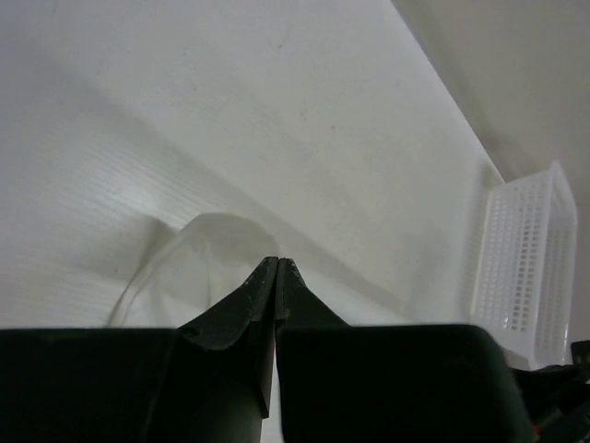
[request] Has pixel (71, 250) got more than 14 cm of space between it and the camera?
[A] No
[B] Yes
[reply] B
